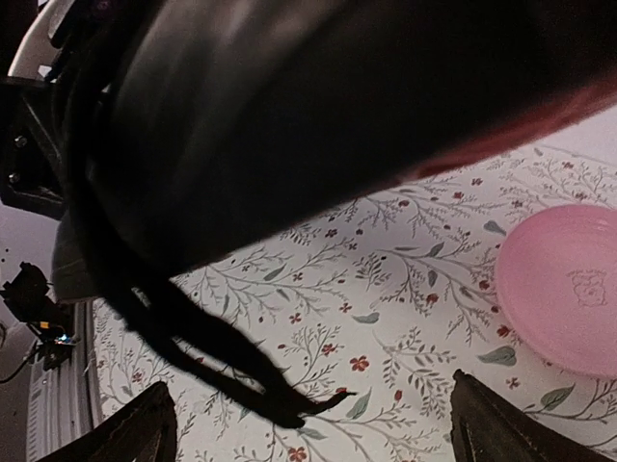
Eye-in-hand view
Relative to the camera, the spot at pixel (539, 343) sits at a depth of 20.7 cm.
Along the camera's viewing axis, the spot at pixel (545, 340) is 20.9 cm out.
From the lens, the spot at pixel (439, 198) is about 40.8 cm away.
The distance between the lens and the spot at pixel (444, 243) is 34.2 cm.
distance from the spot at pixel (545, 340) to the spot at pixel (468, 423) is roughly 19.3 cm
The spot at pixel (197, 418) and the spot at pixel (468, 423) differ in depth, and the closer of them is the spot at pixel (468, 423).
